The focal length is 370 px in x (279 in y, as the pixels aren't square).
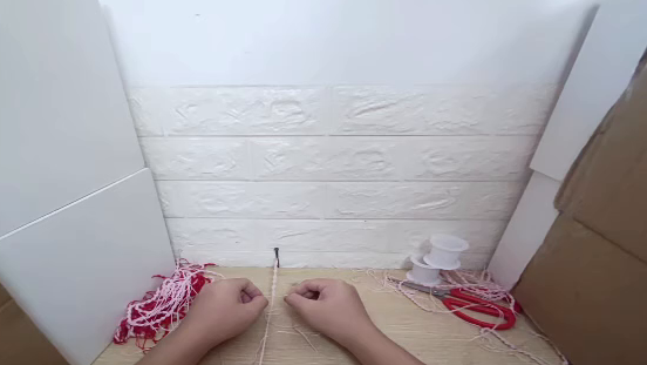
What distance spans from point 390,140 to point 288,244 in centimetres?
24.2

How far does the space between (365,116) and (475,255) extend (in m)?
0.32

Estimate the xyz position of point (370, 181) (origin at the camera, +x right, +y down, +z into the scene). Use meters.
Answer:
(0.061, 0.001, 0.501)

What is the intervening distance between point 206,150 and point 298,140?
0.388 ft

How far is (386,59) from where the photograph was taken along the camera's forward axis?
0.43 metres

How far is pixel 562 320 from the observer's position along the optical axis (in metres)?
0.41

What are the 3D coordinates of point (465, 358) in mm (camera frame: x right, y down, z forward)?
(159, 260, 391)

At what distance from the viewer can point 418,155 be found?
488 millimetres

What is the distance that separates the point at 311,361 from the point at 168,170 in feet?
1.17

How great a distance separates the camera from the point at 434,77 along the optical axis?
44.6 cm

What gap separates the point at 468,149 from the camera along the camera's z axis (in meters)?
0.49

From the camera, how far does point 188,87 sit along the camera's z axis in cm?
43.3

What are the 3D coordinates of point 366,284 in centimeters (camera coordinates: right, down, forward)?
(6.4, 20.1, 53.4)

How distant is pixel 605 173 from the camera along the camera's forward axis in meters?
0.37

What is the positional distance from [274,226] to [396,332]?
9.78 inches

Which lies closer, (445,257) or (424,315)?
(424,315)

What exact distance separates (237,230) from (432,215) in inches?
11.08

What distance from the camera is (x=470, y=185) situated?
515 mm

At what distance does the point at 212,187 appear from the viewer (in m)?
0.50
